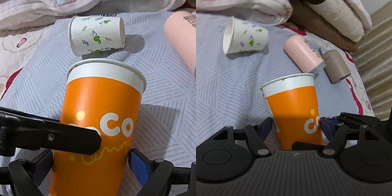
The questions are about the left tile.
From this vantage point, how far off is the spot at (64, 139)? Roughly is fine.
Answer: around 11 centimeters
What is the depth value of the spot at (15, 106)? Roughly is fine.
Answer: around 30 centimeters
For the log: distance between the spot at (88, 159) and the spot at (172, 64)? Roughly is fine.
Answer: around 19 centimeters
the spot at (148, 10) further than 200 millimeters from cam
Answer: yes
